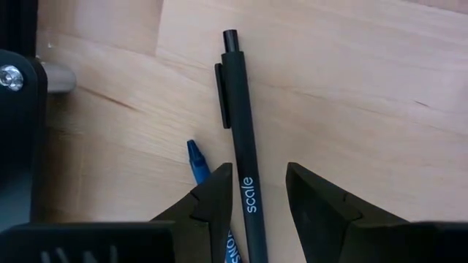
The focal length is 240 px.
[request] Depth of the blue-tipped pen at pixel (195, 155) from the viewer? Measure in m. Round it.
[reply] About 0.12 m
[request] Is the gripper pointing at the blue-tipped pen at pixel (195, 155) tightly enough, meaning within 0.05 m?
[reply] Yep
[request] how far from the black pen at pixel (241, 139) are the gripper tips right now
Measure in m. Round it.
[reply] About 0.02 m
